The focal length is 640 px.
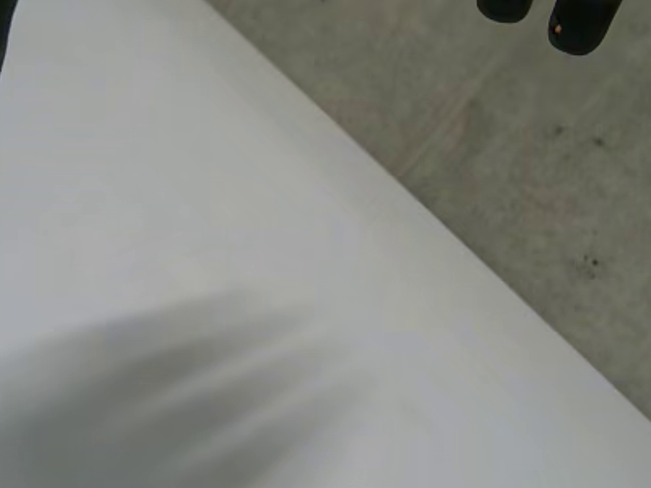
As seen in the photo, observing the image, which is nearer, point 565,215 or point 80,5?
point 80,5

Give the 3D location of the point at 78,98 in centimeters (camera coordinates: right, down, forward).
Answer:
(-15.5, -9.1, 39.2)

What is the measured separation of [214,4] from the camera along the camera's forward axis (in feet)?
2.672

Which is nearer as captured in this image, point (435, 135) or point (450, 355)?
point (450, 355)

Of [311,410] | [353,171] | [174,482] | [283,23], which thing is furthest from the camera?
[283,23]

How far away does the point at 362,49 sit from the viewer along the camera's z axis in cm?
72.6

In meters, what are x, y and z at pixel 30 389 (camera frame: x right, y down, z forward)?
(-0.101, 0.050, 0.221)

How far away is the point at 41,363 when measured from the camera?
0.759 feet

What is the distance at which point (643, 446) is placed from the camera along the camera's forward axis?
558 millimetres

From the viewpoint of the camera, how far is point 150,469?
0.228 metres

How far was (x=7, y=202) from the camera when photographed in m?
0.281

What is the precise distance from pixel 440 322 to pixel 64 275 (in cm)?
29.0

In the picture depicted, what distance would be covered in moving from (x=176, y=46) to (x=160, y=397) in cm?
42.4

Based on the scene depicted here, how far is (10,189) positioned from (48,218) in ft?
0.072

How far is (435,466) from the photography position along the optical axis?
0.337 m

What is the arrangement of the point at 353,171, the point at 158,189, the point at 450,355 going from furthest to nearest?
the point at 353,171 → the point at 450,355 → the point at 158,189

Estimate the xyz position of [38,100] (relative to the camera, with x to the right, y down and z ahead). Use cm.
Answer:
(-16.7, -8.4, 36.3)

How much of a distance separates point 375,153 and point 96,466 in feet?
1.848

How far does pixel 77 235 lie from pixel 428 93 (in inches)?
19.22

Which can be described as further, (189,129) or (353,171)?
(353,171)

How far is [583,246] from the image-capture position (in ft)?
2.101

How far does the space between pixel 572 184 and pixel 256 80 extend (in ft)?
1.117

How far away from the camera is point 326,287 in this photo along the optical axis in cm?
40.9
